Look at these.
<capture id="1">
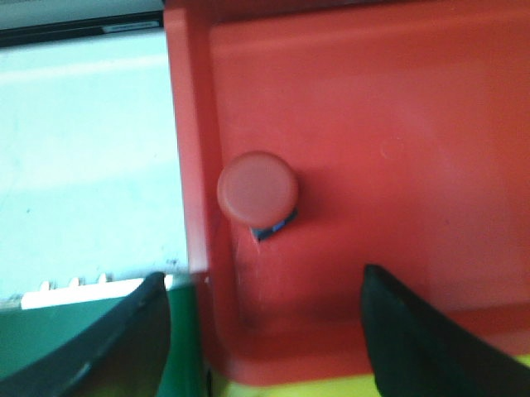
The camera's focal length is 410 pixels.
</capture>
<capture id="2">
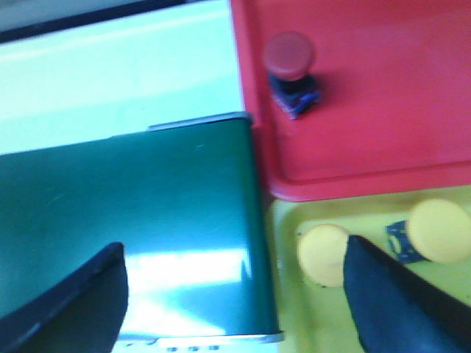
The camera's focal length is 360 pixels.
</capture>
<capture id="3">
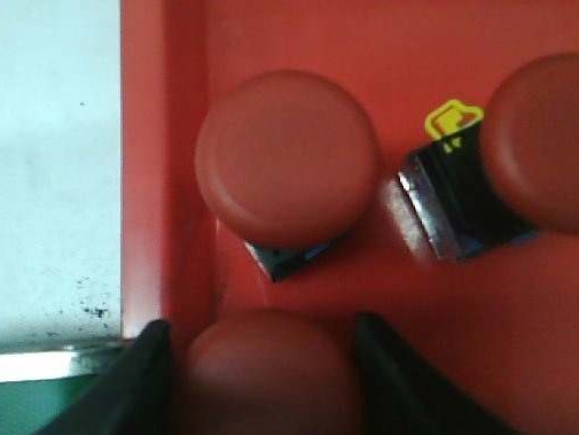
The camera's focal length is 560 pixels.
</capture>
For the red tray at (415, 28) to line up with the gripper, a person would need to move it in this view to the left.
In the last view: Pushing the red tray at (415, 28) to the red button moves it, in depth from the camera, closer
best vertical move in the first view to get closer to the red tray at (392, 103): up
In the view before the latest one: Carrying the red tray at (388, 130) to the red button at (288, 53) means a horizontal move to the left in the frame.
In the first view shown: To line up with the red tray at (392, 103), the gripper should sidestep right.
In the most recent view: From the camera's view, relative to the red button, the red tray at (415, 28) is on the right.
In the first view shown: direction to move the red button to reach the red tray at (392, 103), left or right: right
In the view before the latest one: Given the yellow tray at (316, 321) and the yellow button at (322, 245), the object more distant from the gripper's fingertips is the yellow tray.
